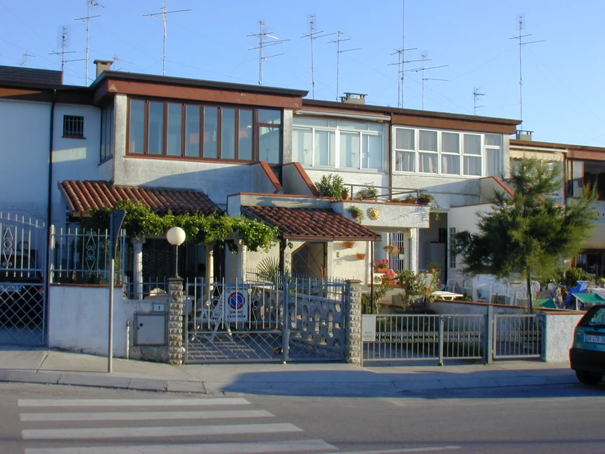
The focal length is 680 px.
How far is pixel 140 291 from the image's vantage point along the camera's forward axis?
13836 mm

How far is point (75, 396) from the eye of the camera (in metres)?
9.95

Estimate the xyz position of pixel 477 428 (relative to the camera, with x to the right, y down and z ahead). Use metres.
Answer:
(2.19, 2.52, 8.52)

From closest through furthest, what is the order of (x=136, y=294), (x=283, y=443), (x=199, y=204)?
(x=283, y=443)
(x=136, y=294)
(x=199, y=204)

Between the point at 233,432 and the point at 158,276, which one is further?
the point at 158,276

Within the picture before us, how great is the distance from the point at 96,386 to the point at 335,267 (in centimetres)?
1010

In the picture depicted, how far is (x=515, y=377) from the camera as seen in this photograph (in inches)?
504

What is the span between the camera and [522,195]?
621 inches

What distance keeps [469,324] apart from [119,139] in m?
11.3

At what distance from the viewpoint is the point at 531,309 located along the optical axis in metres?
15.8

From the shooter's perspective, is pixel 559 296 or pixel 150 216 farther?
pixel 559 296

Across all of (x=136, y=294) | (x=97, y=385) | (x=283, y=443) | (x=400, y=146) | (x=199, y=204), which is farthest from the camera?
(x=400, y=146)

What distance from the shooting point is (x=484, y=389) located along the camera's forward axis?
1204cm

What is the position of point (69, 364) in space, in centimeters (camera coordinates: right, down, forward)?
(-407, 240, 1188)

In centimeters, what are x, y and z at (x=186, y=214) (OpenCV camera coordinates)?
(-271, -29, 1595)

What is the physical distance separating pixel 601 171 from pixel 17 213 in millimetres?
25666

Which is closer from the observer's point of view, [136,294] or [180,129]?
[136,294]

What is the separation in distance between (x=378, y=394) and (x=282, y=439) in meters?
4.00

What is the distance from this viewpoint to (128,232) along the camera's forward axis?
50.8 feet

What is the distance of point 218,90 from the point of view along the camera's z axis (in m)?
20.9

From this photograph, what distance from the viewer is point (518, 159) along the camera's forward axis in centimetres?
2661

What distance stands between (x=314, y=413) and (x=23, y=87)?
15416 mm

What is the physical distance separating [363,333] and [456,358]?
93.6 inches
